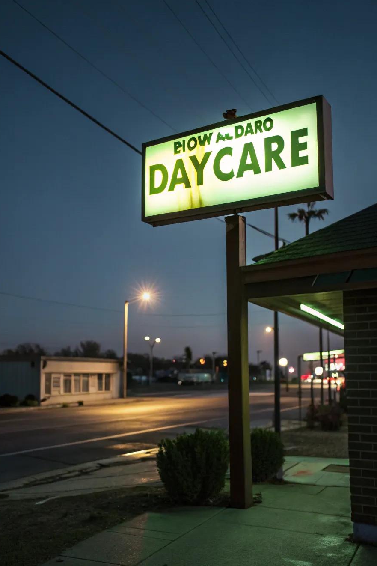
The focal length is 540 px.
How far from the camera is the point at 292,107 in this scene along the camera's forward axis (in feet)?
25.8

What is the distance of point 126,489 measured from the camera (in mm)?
9707

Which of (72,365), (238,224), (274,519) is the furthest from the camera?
(72,365)

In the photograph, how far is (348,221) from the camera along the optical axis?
7746 mm

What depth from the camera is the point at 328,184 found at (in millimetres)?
7509

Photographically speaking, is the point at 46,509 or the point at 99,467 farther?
the point at 99,467

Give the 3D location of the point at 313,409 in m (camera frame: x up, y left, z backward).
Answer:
(-5.31, -5.23, -22.58)

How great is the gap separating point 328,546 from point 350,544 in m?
0.29

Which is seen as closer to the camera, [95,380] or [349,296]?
[349,296]

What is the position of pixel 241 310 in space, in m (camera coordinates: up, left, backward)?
(-0.39, -0.76, -7.71)

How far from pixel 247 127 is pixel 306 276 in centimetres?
271

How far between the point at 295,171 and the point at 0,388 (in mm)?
35877

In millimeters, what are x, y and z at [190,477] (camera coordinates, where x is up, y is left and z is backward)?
(-2723, -30, -7515)

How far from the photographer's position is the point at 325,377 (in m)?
30.3

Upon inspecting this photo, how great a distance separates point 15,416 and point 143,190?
886 inches

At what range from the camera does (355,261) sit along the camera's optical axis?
20.8 ft

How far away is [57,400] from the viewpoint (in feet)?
127

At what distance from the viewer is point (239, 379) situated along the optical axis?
7674 millimetres

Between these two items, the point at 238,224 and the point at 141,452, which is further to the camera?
the point at 141,452

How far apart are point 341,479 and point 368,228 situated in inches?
203

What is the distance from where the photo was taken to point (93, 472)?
1234 cm

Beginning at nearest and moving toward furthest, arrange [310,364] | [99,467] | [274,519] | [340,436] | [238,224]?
[274,519]
[238,224]
[99,467]
[340,436]
[310,364]

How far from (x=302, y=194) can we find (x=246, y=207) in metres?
0.87
